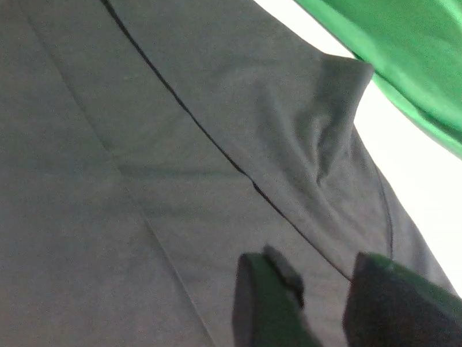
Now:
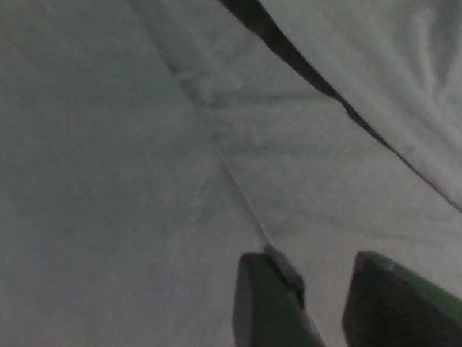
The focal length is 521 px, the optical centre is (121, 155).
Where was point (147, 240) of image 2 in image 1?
[82, 287]
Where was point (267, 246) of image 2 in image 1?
[183, 294]
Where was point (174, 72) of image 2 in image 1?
[107, 148]
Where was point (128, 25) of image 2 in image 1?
[70, 109]
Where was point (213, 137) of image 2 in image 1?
[139, 202]
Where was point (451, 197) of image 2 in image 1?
[330, 256]
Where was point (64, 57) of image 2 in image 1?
[15, 132]
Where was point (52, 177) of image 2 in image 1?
[1, 231]
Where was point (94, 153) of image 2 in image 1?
[38, 212]
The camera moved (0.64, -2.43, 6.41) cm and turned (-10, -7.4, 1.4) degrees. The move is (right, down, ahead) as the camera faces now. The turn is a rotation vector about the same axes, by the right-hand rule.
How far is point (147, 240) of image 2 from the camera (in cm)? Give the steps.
Match in image 1: (82, 287)
Lens distortion: small
With the camera's turn undone = (82, 287) rotated by (10, 7.4, -1.4) degrees = (152, 193)
Shift in y = 193 − 240 = -47 px
Pixels from centre = 193 − 155 = 38 px
Depth = (focal length × move down − pixels from centre × move ahead) ÷ shift = (521 × (-2.43) − 38 × 6.41) ÷ (-47) = (-1266.03 − 243.58) ÷ (-47) = -1509.61 ÷ (-47) = 32.1 cm
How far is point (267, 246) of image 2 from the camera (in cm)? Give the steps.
Match in image 1: (183, 294)
Lens distortion: small
With the camera's turn undone = (183, 294) rotated by (10, 7.4, -1.4) degrees = (252, 200)
Shift in y = 200 − 246 = -46 px
Pixels from centre = 200 − 155 = 45 px
Depth = (focal length × move down − pixels from centre × move ahead) ÷ shift = (521 × (-2.43) − 45 × 6.41) ÷ (-46) = (-1266.03 − 288.45) ÷ (-46) = -1554.48 ÷ (-46) = 33.8 cm
